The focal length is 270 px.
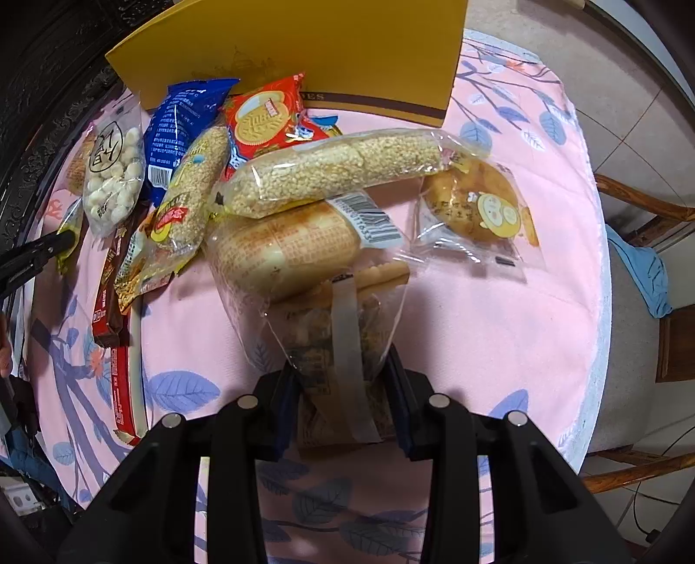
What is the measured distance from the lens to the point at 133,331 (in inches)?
5.36

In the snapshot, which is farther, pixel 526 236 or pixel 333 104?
pixel 333 104

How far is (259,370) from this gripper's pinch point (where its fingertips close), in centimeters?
4.8

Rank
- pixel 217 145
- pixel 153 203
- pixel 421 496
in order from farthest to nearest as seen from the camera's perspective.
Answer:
pixel 153 203 > pixel 217 145 > pixel 421 496

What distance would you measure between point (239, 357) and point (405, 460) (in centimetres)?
10.5

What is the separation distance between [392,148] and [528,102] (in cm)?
21.5

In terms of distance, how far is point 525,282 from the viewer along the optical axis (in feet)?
0.430

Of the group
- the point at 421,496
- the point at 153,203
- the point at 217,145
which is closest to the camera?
the point at 421,496

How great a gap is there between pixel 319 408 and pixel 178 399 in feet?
0.334

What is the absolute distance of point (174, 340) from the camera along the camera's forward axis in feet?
0.461

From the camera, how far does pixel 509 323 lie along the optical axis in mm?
126

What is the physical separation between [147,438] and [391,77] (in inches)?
8.53

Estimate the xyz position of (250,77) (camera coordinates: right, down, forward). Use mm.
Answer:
(-73, -161, 152)

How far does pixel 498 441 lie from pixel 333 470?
0.293 feet

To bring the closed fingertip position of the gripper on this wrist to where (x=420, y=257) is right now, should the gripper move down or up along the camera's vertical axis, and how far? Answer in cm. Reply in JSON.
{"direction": "up", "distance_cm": 5.1}

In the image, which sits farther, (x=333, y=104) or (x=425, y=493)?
(x=333, y=104)

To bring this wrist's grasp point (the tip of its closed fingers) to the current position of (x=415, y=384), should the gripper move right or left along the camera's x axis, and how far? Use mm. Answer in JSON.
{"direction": "right", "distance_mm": 23}

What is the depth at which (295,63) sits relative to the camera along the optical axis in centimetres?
13.6

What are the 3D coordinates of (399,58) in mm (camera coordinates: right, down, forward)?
(33, -137, 117)

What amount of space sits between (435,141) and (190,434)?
0.518ft

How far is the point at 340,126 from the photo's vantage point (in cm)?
17.1

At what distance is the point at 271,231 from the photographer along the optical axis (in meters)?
0.087

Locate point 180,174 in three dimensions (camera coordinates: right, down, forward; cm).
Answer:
(-9.2, -6.1, 12.0)

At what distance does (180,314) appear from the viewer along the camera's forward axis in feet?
0.476

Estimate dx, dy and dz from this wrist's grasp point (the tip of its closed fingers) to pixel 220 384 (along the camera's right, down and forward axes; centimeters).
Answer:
(-7.2, 2.0, 0.3)

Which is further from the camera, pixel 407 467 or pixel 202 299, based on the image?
pixel 202 299

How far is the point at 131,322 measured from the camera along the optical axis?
13.5 centimetres
